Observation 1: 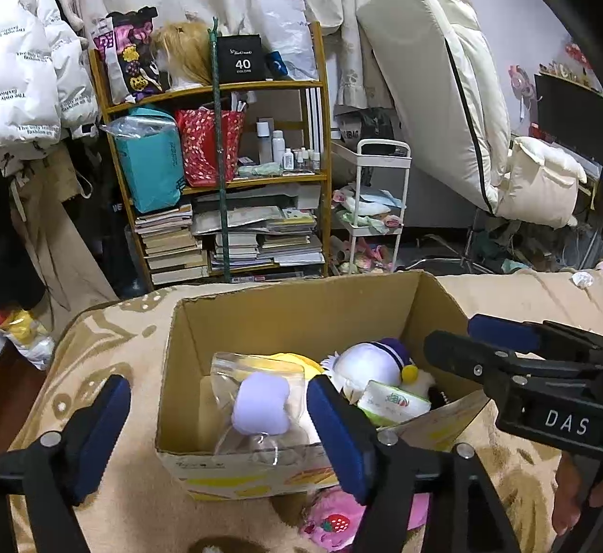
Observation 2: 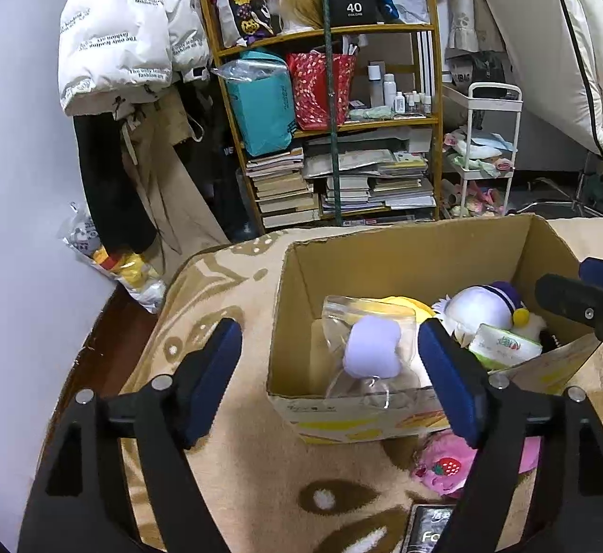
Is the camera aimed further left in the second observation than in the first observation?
Yes.
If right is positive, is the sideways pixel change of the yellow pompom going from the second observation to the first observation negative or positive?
Negative.
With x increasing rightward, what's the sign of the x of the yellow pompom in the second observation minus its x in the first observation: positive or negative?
Positive.
